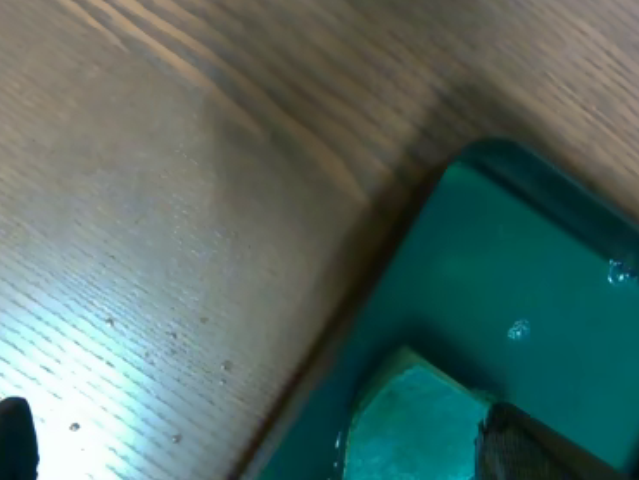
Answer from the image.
(1) The gripper should point straight at the wavy green sponge at pixel <410, 437>. How far must it move in each in-plane direction?
Solution: Right by 6.9 cm / down by 12.1 cm.
(2) How much more must the gripper move forward for its fingers to be level with the wavy green sponge at pixel <410, 437>?
Solution: Roughly 11.4 cm.
(3) Report the distance the dark green rectangular tray at pixel <548, 299> lies ahead of the fingertips along the gripper's heading.
Solution: Roughly 17.0 cm.
